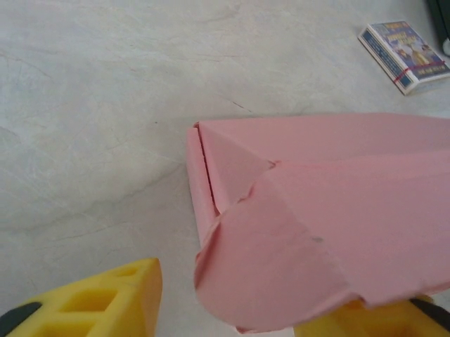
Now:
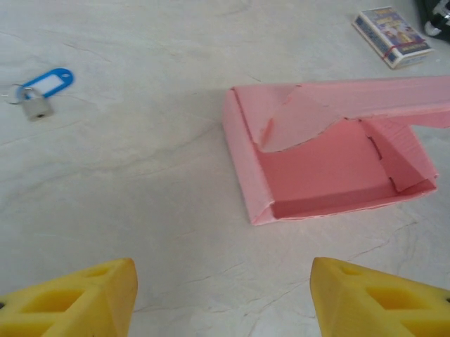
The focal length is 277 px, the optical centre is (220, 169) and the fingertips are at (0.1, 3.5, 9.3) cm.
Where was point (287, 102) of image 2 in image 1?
[248, 200]
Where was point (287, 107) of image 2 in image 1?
[245, 212]
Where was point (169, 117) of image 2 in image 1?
[117, 154]
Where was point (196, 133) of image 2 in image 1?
[152, 177]
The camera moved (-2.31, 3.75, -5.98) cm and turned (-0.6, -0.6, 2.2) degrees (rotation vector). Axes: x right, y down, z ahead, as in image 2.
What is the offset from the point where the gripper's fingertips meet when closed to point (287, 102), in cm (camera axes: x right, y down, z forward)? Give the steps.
Same point in image 1: (248, 200)
Lens distortion: small
Without the rotation = (248, 200) rotated by (0.6, 0.6, -2.2) degrees = (252, 196)
Parallax in y = 196 − 102 = 94 px
Pixels from centre = 196 − 169 = 27 px
Depth = (focal length × move down − pixels from centre × move ahead) / parallax = (277 × 3.75 − 27 × (-5.98)) / 94 = (1038.75 − (-161.46)) / 94 = 1200.21 / 94 = 12.8 cm
Right of the camera = (x − centre x) × depth / focal length = (287 − 220) × 12.8 / 277 = 3.1 cm
Down from the camera = (y − centre y) × depth / focal length = (102 − 169) × 12.8 / 277 = -3.1 cm
From the fingertips = (right, down, depth) − fingertips = (3.1, -3.1, 12.8) − (0.1, 3.5, 9.3) = (3.0, -6.6, 3.5) cm
If I closed now, would that point be between the fingertips? no
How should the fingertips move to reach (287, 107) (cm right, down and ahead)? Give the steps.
Same point in image 1: (245, 212)
Lens distortion: small
Without the rotation = (245, 212) rotated by (0.6, 0.6, -2.2) degrees = (249, 208)
Parallax in y = 208 − 107 = 101 px
Pixels from centre = 208 − 169 = 39 px
Depth = (focal length × move down − pixels from centre × move ahead) / parallax = (277 × 3.75 − 39 × (-5.98)) / 101 = (1038.75 − (-233.22)) / 101 = 1271.97 / 101 = 12.6 cm
Right of the camera = (x − centre x) × depth / focal length = (287 − 220) × 12.6 / 277 = 3.0 cm
Down from the camera = (y − centre y) × depth / focal length = (107 − 169) × 12.6 / 277 = -2.8 cm
From the fingertips = (right, down, depth) − fingertips = (3.0, -2.8, 12.6) − (0.1, 3.5, 9.3) = (2.9, -6.3, 3.3) cm
If I closed now, would that point be between the fingertips? no
